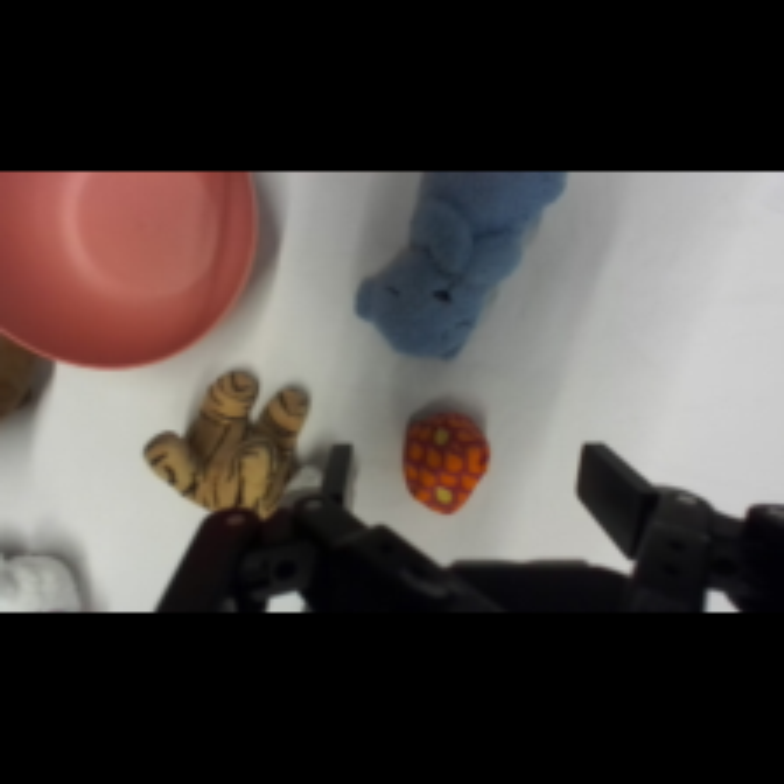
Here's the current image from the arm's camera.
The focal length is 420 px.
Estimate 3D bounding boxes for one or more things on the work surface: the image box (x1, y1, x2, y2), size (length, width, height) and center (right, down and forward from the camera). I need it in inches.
blue plush toy: [357, 172, 567, 357]; [5.3, 2.9, 2.6]; [1.5, -3.5, 10.5] in
orange patterned ball: [406, 413, 490, 514]; [2.5, 1.9, 2.3]; [1.3, 1.7, 11.8] in

